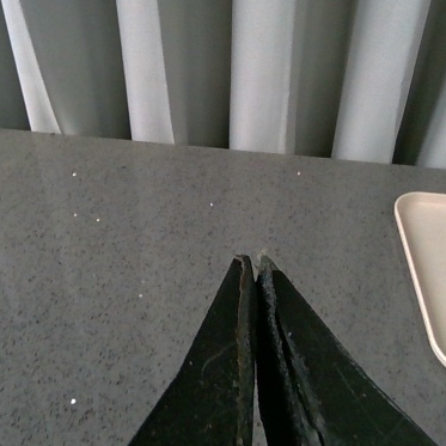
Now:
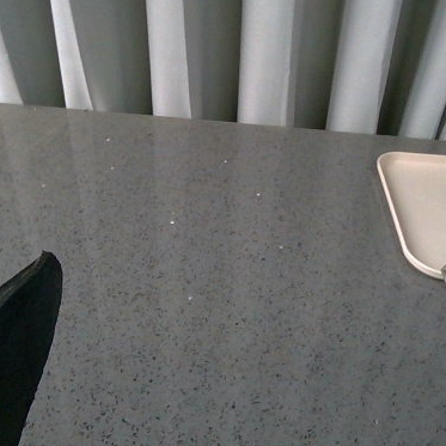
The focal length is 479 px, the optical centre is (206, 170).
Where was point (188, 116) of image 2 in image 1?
[170, 141]
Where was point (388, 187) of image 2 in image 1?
[408, 241]
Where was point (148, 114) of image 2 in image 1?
[125, 138]
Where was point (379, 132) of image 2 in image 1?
[396, 160]
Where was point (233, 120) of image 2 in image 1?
[224, 146]
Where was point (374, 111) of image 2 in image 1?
[390, 138]
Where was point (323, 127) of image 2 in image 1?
[329, 155]
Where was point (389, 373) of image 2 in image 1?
out of view
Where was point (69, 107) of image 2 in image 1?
[34, 129]
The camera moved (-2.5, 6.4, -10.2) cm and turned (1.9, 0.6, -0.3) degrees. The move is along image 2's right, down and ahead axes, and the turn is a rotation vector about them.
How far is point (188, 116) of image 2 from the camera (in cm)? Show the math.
Match in image 1: (170, 141)
Lens distortion: small
With the camera's turn undone = (170, 141) rotated by (-1.9, -0.6, 0.3) degrees = (165, 157)
Shift in y = 157 - 116 = 41 px
Pixels from centre = 157 - 170 = -13 px
Depth = (focal length * move down - pixels from centre * move ahead) / shift = (479 * 6.4 - (-13) * (-10.2)) / 41 = (3065.6 - 132.6) / 41 = 2933 / 41 = 71.5 cm
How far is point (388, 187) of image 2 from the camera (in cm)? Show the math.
Match in image 1: (408, 241)
Lens distortion: small
With the camera's turn undone = (408, 241) rotated by (-1.9, -0.6, 0.3) degrees = (403, 258)
Shift in y = 258 - 187 = 71 px
Pixels from centre = 258 - 170 = 88 px
Depth = (focal length * move down - pixels from centre * move ahead) / shift = (479 * 6.4 - 88 * (-10.2)) / 71 = (3065.6 - (-897.6)) / 71 = 3963.2 / 71 = 55.8 cm
